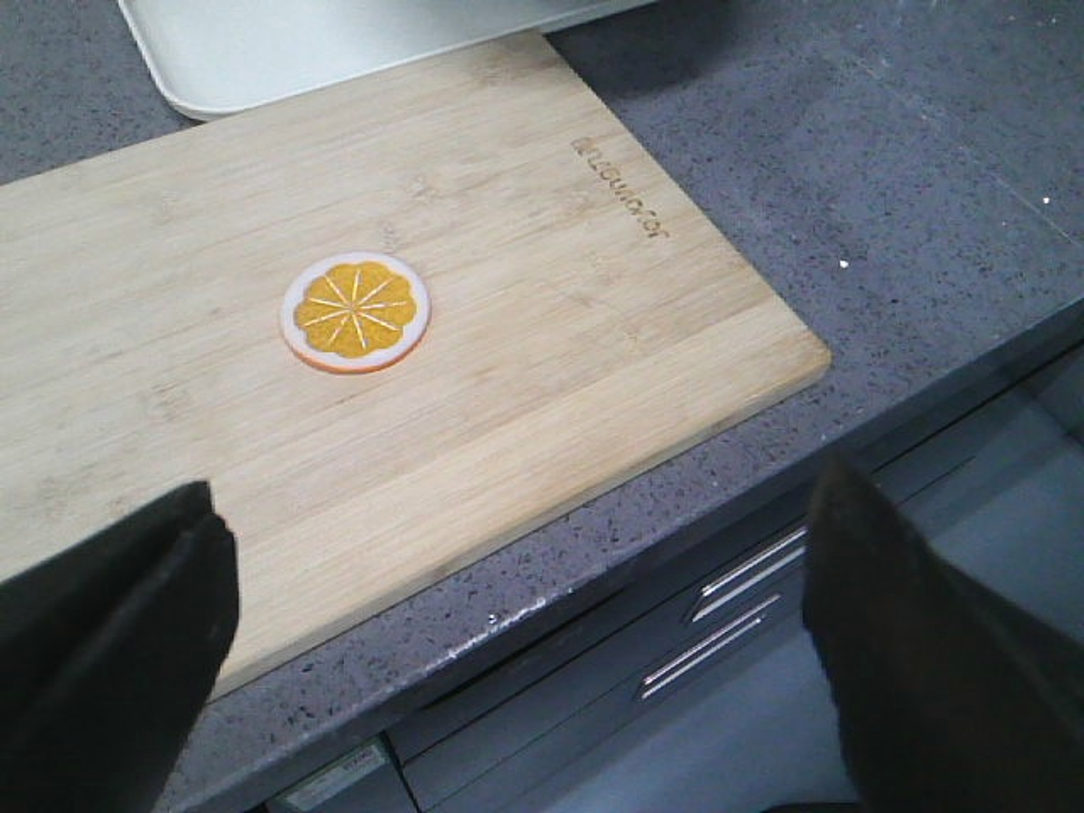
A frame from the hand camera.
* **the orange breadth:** 5.6 centimetres
